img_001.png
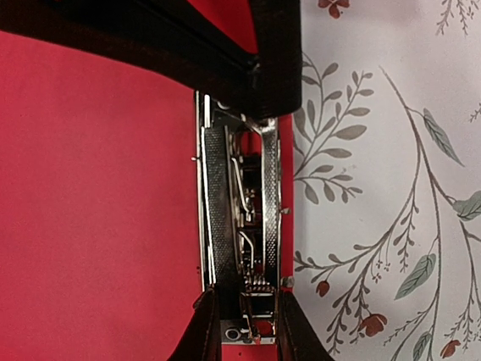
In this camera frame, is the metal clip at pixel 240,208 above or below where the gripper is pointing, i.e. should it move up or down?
up
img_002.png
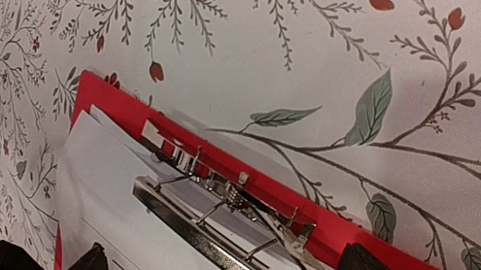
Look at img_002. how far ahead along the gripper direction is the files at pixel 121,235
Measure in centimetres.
approx. 5.4 centimetres
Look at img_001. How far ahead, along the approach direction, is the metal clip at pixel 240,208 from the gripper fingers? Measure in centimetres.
approx. 1.5 centimetres
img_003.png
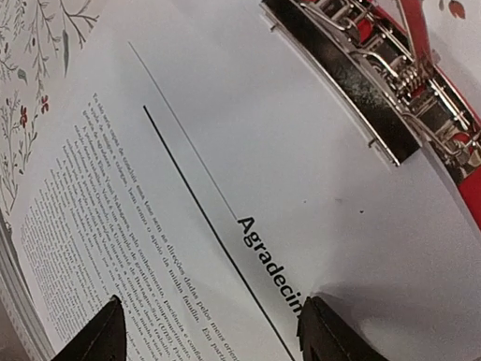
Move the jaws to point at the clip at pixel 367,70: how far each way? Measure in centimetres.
right 4.4 centimetres, then up 7.3 centimetres
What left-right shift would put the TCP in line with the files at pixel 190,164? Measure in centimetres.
left 0.9 centimetres
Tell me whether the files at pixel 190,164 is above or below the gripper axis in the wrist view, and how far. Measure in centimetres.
up 2.8 centimetres
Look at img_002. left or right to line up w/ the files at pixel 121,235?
left
